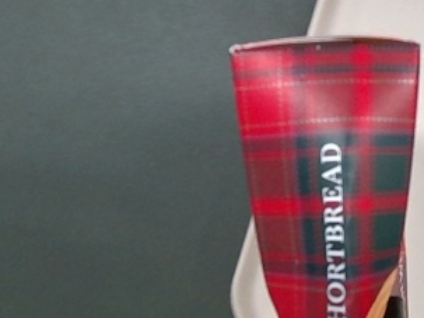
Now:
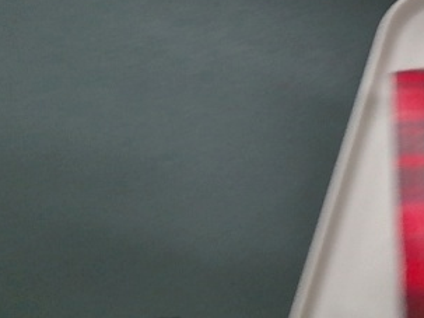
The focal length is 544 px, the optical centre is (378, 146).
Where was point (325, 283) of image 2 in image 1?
hidden
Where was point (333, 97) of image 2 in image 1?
[292, 15]
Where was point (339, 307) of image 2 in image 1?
hidden
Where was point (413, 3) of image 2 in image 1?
out of view
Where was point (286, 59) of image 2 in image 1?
out of view
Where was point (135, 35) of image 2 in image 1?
out of view
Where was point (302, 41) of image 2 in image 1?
out of view
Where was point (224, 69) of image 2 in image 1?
out of view
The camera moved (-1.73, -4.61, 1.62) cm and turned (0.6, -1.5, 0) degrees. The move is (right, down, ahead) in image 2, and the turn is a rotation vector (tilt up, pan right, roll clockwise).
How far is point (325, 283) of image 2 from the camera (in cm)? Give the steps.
Same point in image 1: hidden, so can't triangulate
Depth: about 29.8 cm
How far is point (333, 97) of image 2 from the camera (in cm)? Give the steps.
Same point in image 1: (292, 15)
Lens distortion: small
Without the rotation = (292, 15) rotated by (-0.6, 1.5, 0) degrees = (307, 21)
Parallax in y = 21 - 97 = -76 px
Pixels from centre = 21 - 146 = -125 px
Depth = (focal length * move down - pixels from centre * move ahead) / parallax = (544 * (-4.61) - (-125) * 1.62) / (-76) = (-2507.84 - (-202.5)) / (-76) = -2305.34 / (-76) = 30.3 cm
